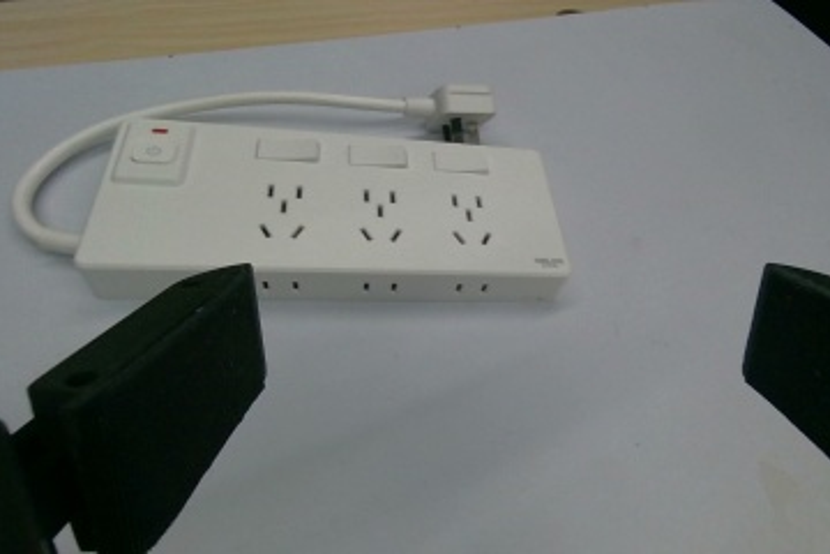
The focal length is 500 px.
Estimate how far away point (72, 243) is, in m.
0.211
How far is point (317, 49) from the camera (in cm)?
33.0
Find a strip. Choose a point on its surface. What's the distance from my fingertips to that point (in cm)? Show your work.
Where the fingertips would meet: at (513, 310), depth ≈ 11.4 cm
Strip: at (328, 227), depth ≈ 22.7 cm
Ahead = object depth - fingertip depth = 22.7 - 11.4 = 11.3 cm
Right of the fingertips ≈ -7.4 cm
Down from the fingertips ≈ -3.0 cm
Distance = sqrt(ahead^2 + right^2 + down^2) = sqrt(11.3^2 + (-7.4)^2 + (-3.0)^2) = 13.8 cm
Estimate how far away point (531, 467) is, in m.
0.213
